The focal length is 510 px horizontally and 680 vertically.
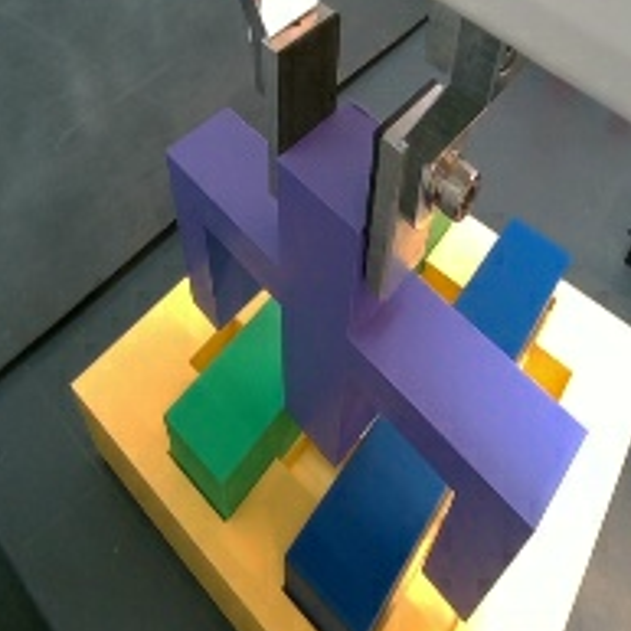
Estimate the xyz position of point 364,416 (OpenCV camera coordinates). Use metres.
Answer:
(0.019, 0.030, 0.203)

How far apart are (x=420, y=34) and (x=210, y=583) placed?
0.494 meters

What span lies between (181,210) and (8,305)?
176 mm

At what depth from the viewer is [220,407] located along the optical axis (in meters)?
0.222

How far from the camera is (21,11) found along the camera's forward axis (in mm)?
323

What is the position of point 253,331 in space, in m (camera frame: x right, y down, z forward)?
(-0.030, 0.006, 0.244)

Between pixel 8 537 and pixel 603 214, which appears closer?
pixel 8 537

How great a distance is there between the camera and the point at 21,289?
1.046 feet

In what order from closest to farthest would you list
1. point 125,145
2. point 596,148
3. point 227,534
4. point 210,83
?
point 227,534
point 125,145
point 210,83
point 596,148

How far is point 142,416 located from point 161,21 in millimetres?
242

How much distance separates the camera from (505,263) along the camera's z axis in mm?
277

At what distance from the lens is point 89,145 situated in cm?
34.6

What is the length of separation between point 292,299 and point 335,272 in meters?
0.029

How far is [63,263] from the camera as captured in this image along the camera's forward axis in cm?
33.4

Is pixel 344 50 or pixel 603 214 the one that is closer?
pixel 603 214

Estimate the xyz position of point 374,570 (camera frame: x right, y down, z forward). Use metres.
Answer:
(0.022, 0.071, 0.189)

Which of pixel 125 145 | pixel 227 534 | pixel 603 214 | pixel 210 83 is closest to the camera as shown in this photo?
pixel 227 534

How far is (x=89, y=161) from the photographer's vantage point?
34.6 cm

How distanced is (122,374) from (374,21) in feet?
1.287

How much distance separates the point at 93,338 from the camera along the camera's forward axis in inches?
13.26

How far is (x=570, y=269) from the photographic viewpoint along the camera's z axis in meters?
0.396

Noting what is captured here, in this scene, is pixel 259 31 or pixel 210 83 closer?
pixel 259 31

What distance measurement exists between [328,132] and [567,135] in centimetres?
42.2
